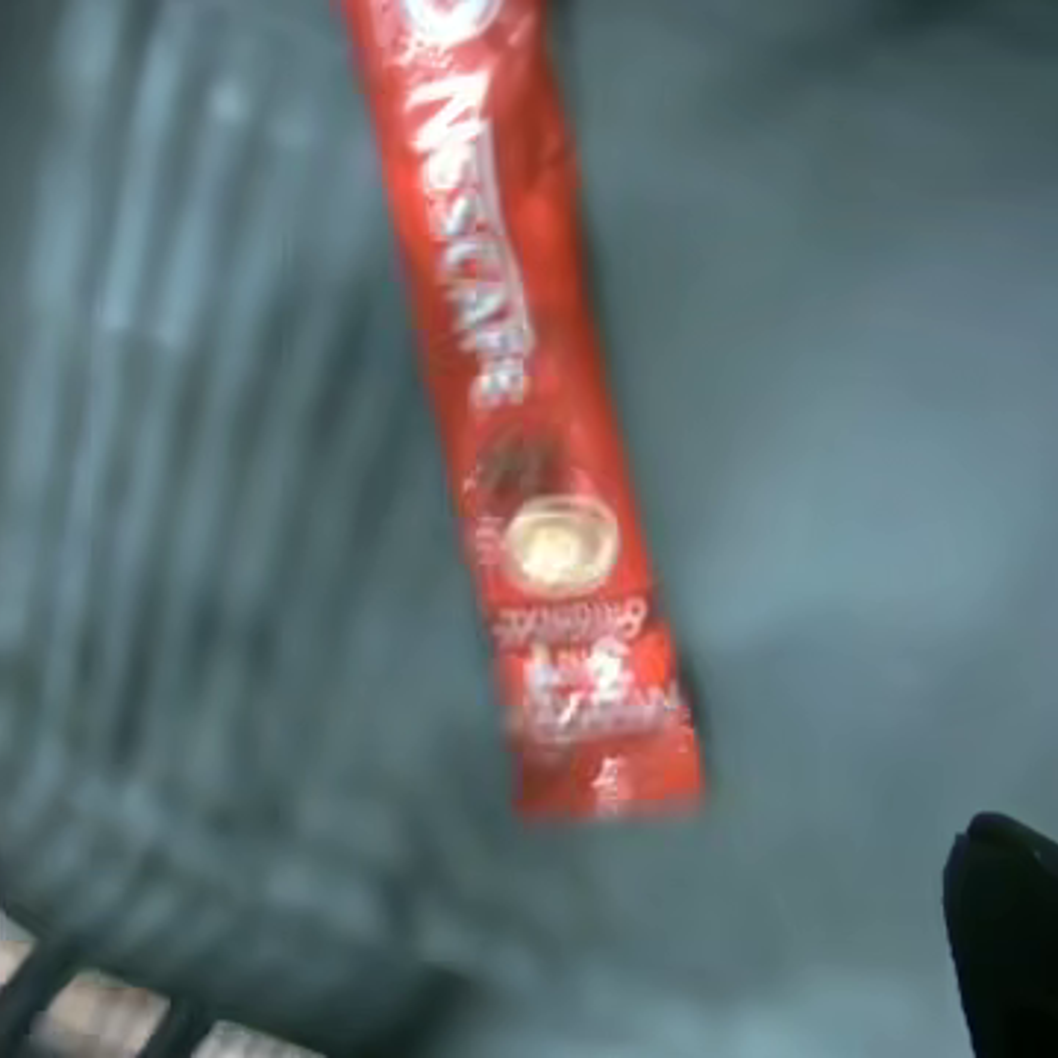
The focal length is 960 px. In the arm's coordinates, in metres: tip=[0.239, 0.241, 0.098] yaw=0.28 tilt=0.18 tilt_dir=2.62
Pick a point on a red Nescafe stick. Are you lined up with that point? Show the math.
Red Nescafe stick: at (536, 442)
Going straight down, the gripper lands at: (526, 589)
Gap right in the image: about 0.000 m
Gap up in the image: about 0.026 m
Image right, in the arm's axes = (cos(yaw), sin(yaw)) = (cos(0.28), sin(0.28)) = (0.961, 0.276)
Image up, in the arm's axes = (-sin(yaw), cos(yaw)) = (-0.276, 0.961)
Move = gap right * image right + gap up * image up = 0.000 * (0.961, 0.276) + 0.026 * (-0.276, 0.961) = (-0.007, 0.025) m
Target = tip + move = (0.239, 0.241) + (-0.007, 0.025) = (0.232, 0.266) m
Length of the move = sqrt((-0.007)^2 + 0.025^2) = 0.026 m
Lined up (within 0.02 m)? 0.026 >= 0.02, so no
